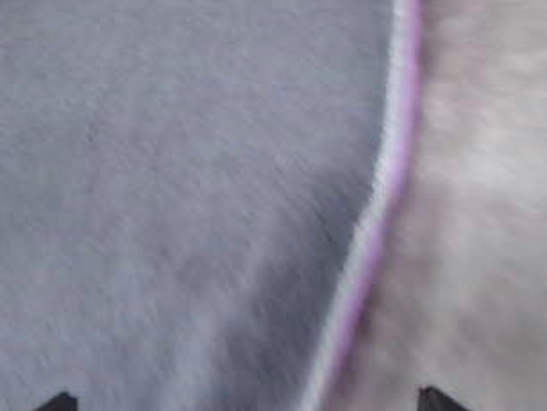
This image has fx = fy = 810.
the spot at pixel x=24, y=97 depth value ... 30.5 cm.
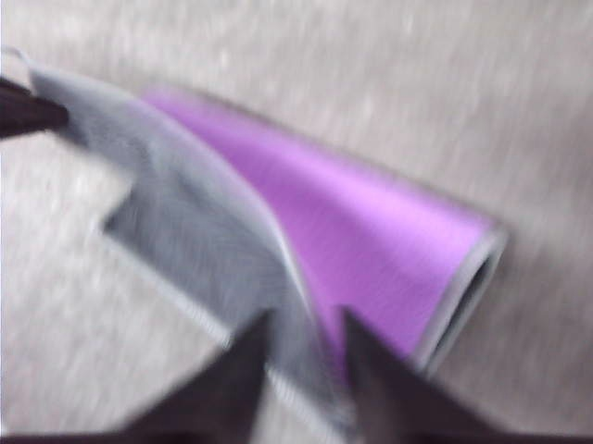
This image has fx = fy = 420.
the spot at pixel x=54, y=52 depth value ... 41.8 cm.
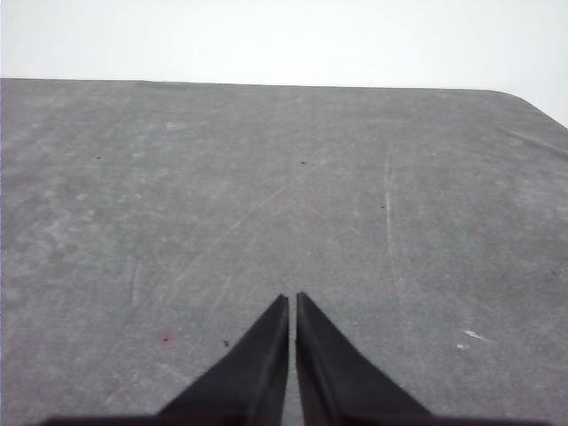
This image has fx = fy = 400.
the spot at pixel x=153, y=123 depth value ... 53.2 cm.
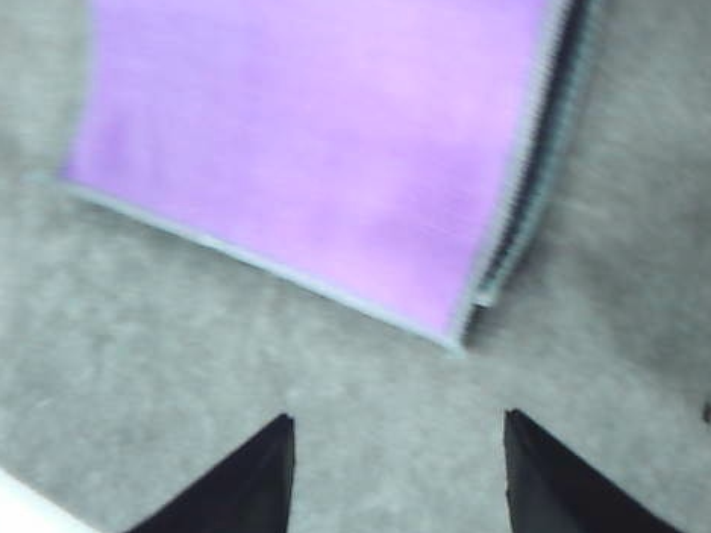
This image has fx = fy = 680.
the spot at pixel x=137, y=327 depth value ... 31.6 cm.
